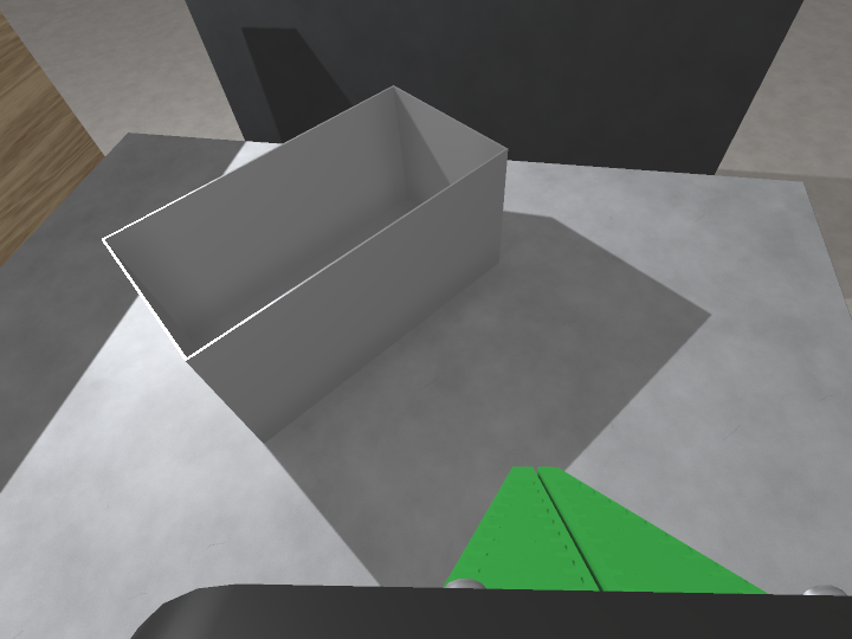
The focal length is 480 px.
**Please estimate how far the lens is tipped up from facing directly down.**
36 deg

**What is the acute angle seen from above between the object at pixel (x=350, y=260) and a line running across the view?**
42 deg

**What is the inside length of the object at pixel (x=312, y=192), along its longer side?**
287 mm

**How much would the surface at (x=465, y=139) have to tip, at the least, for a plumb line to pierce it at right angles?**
90 deg

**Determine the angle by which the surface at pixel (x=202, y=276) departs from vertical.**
0 deg

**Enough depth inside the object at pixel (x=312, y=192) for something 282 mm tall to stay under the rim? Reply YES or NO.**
NO

